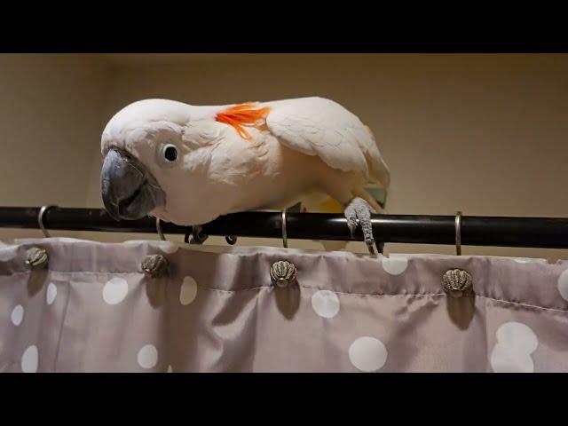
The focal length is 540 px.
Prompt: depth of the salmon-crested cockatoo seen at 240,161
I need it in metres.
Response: 0.496

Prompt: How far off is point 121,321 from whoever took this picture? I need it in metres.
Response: 0.520

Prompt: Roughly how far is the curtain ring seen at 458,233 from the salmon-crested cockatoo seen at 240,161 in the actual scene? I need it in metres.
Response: 0.202

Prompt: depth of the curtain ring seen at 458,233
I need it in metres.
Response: 0.457

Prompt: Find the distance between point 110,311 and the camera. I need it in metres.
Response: 0.525

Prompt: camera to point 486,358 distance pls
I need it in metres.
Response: 0.430

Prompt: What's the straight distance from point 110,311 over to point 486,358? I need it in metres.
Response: 0.343

